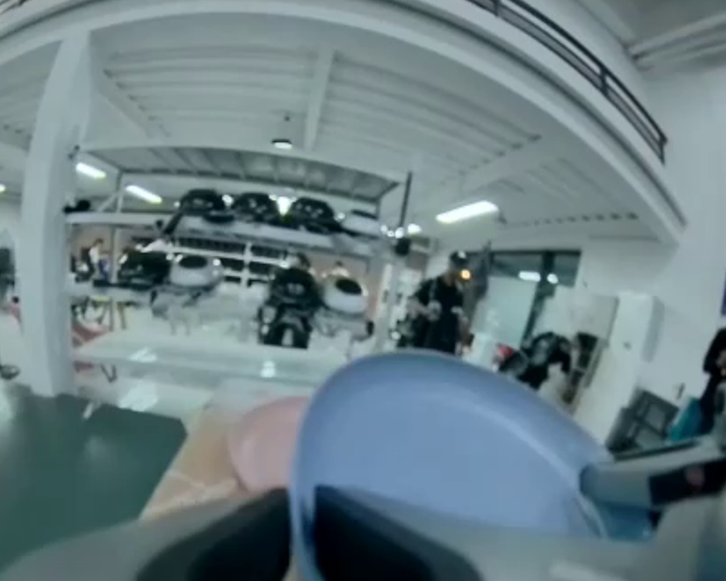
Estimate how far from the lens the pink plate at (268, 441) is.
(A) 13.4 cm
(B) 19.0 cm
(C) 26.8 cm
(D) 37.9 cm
(C) 26.8 cm
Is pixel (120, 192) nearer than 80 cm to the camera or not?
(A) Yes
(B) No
(B) No
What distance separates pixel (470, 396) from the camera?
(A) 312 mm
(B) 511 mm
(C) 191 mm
(C) 191 mm
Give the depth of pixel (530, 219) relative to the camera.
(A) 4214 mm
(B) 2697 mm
(A) 4214 mm
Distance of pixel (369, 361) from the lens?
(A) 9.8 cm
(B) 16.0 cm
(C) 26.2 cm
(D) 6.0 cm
(B) 16.0 cm
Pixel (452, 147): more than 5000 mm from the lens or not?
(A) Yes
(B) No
(B) No
